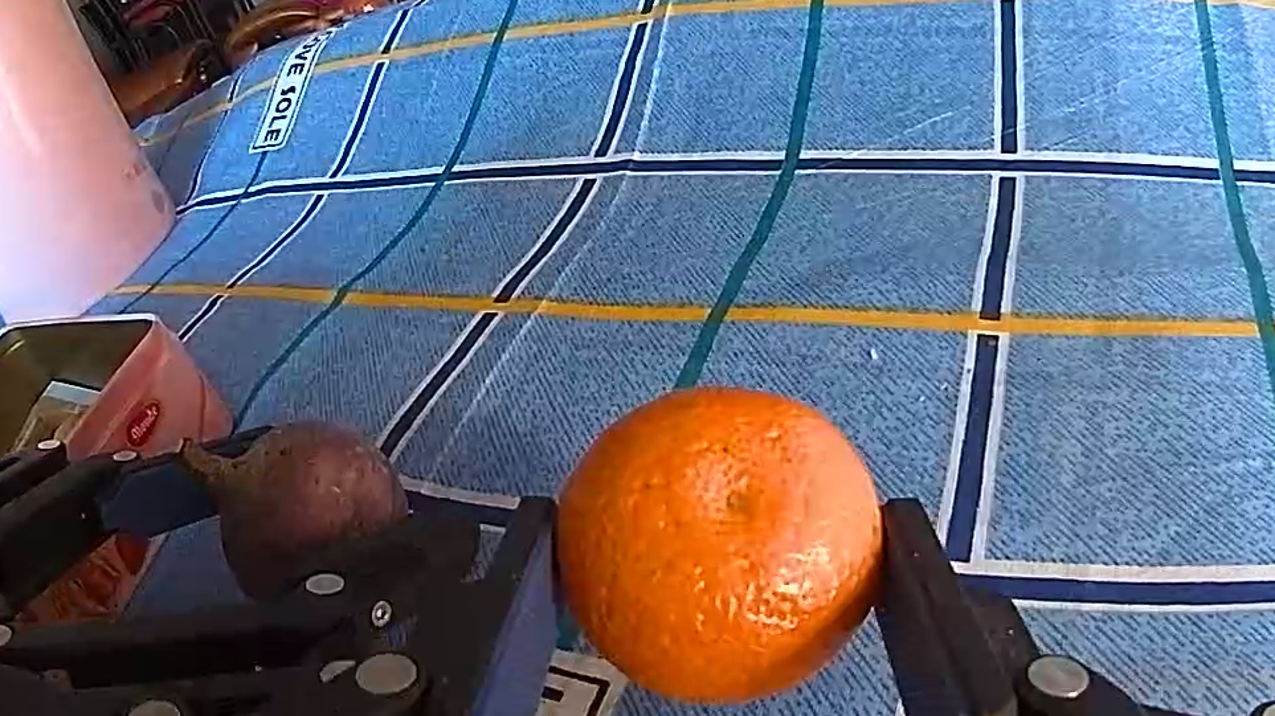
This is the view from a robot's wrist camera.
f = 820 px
the orange near (x=722, y=516), width
[1] 1.7 in [2] 2.5 in
Answer: [1] 1.7 in
The orange near (x=722, y=516) and the purple-brown fruit near (x=310, y=486): which is further from the camera?
[1] the orange [2] the purple-brown fruit
Answer: [2] the purple-brown fruit
